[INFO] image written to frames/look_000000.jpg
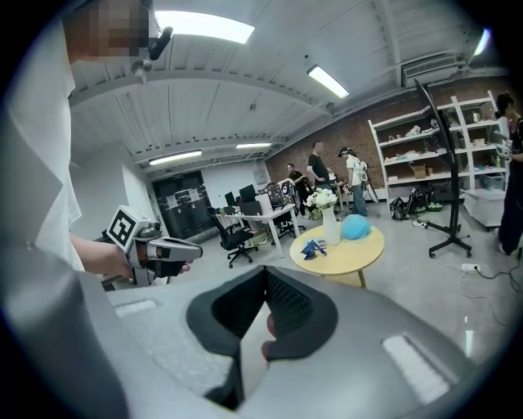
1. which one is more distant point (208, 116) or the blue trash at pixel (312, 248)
point (208, 116)
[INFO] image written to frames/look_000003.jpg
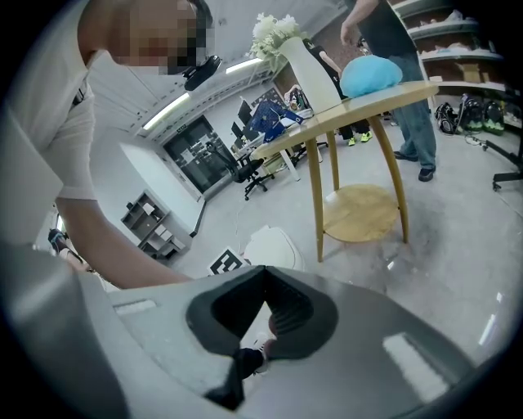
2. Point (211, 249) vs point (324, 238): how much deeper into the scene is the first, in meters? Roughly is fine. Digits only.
0.7
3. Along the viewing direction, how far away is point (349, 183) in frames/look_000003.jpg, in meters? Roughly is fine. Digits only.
1.0
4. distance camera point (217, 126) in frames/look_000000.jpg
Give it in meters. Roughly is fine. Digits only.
2.3
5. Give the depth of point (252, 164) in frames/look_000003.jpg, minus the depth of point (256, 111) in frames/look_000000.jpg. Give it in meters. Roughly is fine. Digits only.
-0.3
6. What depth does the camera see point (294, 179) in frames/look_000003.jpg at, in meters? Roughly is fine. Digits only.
1.7
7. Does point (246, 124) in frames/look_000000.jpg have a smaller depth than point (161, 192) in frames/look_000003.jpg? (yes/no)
No.
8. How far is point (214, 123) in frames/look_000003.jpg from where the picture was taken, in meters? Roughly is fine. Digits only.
3.5
